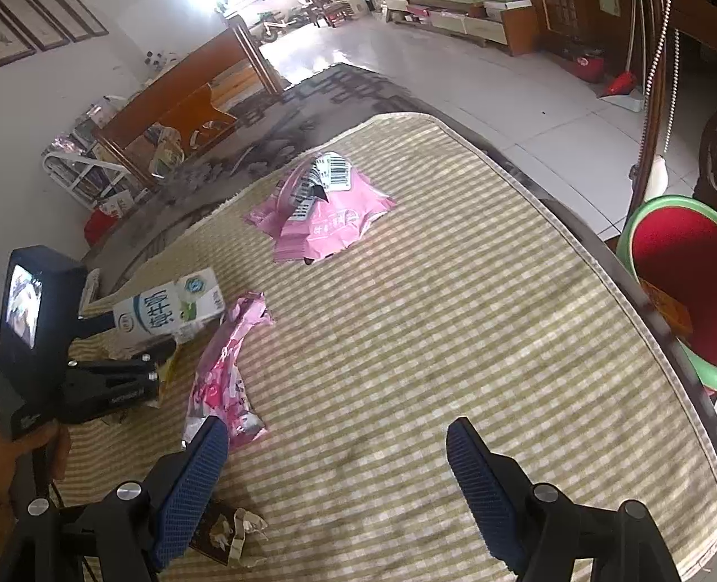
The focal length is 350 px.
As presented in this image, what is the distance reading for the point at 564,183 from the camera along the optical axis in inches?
46.39

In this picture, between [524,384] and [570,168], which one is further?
[570,168]

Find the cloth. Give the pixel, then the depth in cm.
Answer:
(450,349), 23.3 cm

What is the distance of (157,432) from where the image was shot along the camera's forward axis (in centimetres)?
28.9

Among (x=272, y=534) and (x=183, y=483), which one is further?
(x=272, y=534)

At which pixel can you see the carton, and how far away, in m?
[167,310], 0.282 m

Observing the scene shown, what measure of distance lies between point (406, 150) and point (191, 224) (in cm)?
32.8

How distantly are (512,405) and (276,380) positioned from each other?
0.596 feet

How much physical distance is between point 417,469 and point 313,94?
0.615 metres

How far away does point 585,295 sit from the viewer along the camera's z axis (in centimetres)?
21.2

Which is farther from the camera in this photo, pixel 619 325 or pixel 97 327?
pixel 97 327

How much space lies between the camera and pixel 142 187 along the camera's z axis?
1.003 metres

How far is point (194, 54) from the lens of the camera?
0.543 m

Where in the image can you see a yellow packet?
[664, 305]

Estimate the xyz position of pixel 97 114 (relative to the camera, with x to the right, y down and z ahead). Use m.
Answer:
(-1.141, -0.855, 1.084)

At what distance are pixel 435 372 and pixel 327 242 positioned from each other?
13.3 centimetres

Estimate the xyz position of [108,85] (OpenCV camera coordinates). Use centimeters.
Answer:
(-149.5, -136.1, 145.1)

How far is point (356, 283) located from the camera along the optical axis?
0.960 ft

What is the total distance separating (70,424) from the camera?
0.514 ft

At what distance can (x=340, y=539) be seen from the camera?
18.6cm
